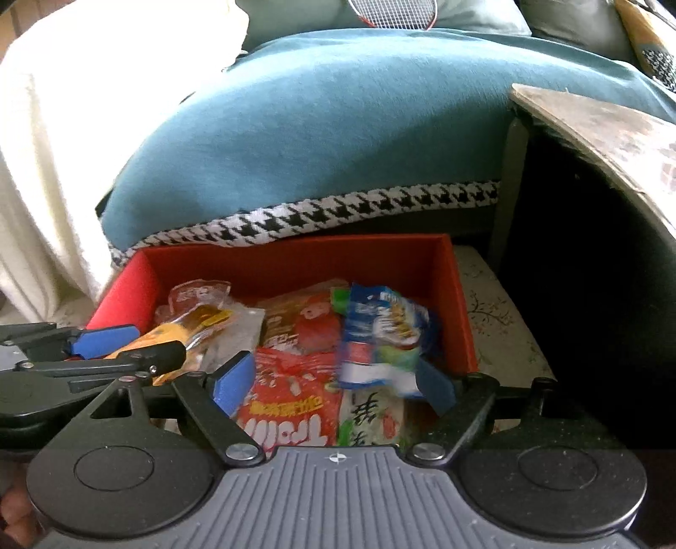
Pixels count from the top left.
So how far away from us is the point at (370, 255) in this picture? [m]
Its depth is about 0.241 m.
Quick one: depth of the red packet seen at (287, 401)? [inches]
Close to 7.3 in.
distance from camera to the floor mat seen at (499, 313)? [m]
Its depth is about 0.250 m.
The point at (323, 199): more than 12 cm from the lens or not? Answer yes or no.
yes
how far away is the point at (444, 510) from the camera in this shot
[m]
It's roughly 0.040 m from the lens.
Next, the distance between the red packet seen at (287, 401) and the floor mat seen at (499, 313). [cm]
approx 19.0 cm
